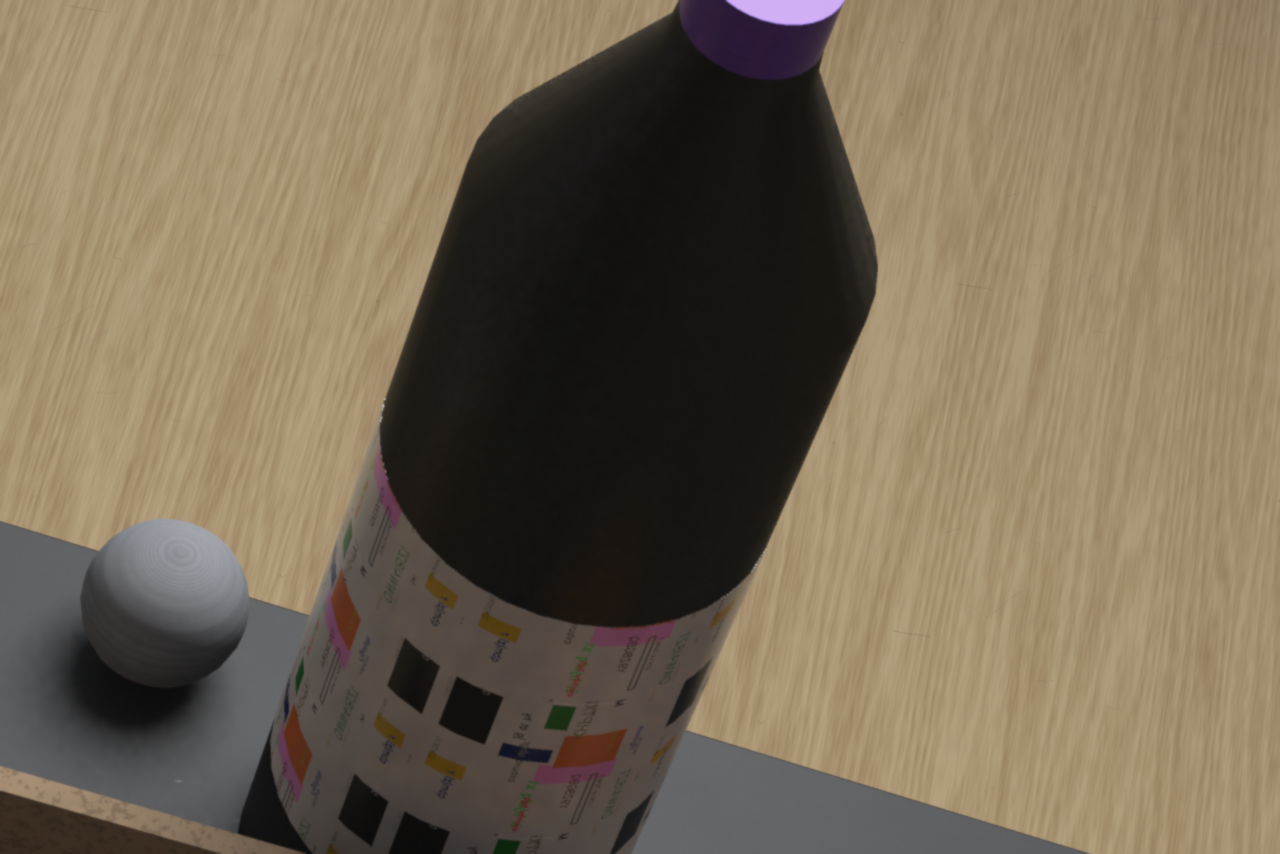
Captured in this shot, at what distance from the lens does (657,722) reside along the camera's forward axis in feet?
4.00

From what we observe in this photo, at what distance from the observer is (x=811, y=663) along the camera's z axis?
7.598ft

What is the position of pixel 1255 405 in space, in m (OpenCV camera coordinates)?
(0.272, -0.009, 2.474)

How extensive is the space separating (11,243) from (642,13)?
339 mm

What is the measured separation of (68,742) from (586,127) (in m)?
0.27

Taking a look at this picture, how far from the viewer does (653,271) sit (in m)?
1.11

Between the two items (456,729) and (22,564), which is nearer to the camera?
(456,729)

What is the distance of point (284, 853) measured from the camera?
1219 millimetres

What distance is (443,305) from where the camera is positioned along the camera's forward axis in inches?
45.20

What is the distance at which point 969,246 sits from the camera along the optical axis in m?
2.49

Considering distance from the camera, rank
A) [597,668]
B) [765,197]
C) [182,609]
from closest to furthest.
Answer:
[765,197], [597,668], [182,609]

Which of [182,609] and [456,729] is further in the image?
[182,609]

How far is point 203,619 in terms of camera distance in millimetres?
1308

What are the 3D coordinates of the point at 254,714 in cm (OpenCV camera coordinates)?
(-9.2, 6.8, 133.6)

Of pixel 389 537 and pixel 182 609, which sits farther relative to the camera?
pixel 182 609

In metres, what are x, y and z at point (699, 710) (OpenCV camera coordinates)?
(0.024, 0.116, 2.285)

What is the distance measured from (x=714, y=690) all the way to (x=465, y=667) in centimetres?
110.3

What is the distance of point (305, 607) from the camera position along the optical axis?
226.7cm

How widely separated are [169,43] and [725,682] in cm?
39.1

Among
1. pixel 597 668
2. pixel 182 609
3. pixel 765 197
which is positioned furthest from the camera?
pixel 182 609

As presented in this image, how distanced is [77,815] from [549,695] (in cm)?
10.7

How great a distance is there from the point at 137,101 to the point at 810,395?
1310mm

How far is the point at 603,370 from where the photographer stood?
3.665ft
